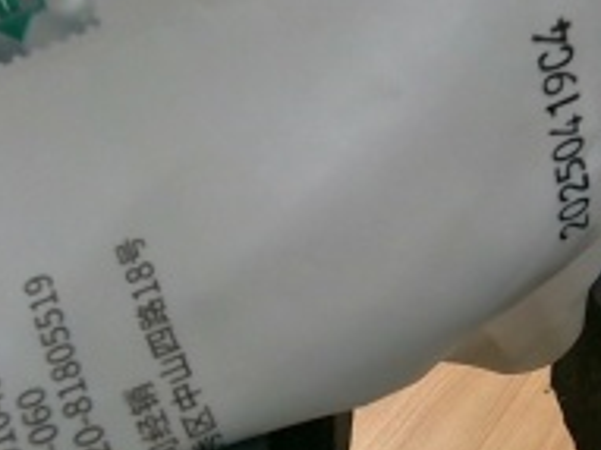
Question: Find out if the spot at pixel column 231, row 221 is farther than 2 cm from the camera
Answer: yes

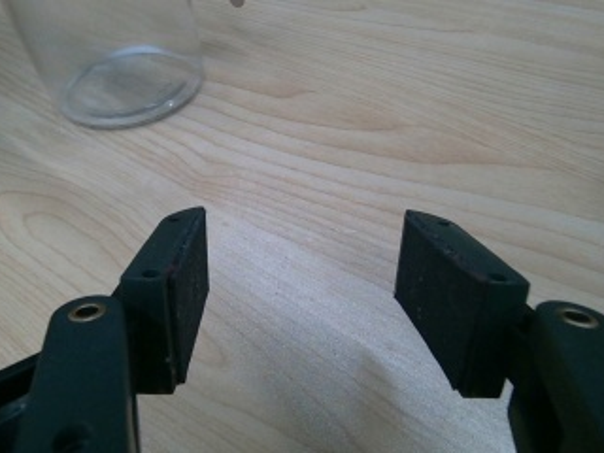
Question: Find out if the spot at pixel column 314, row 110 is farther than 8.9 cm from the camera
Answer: yes

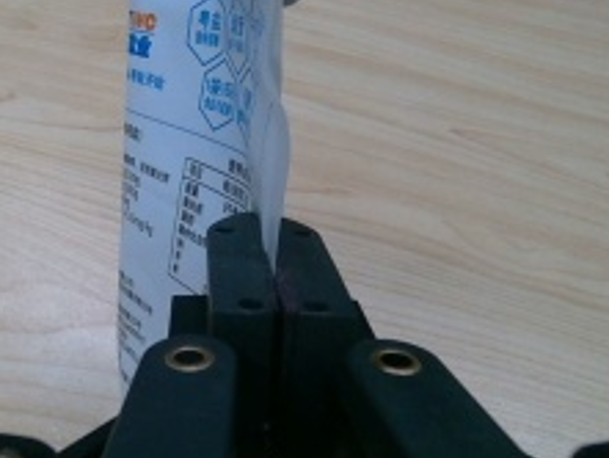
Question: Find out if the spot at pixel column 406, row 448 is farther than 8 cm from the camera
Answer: no

